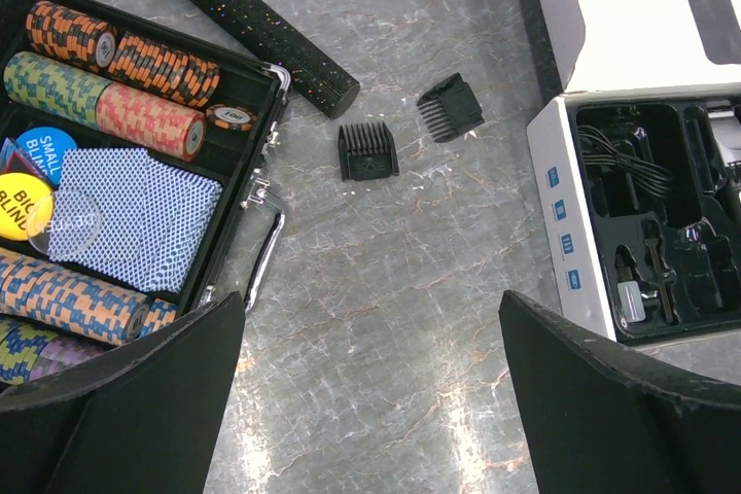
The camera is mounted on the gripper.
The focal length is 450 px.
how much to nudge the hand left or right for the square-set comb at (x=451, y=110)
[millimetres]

69 mm to the right

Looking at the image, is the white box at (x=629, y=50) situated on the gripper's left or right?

Right

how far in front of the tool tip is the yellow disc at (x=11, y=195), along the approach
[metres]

About 0.157 m

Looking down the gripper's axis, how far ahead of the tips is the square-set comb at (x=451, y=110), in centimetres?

About 26.8 cm

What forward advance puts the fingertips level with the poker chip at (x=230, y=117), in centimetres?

About 22.4 cm

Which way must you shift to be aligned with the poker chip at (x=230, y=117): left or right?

Left

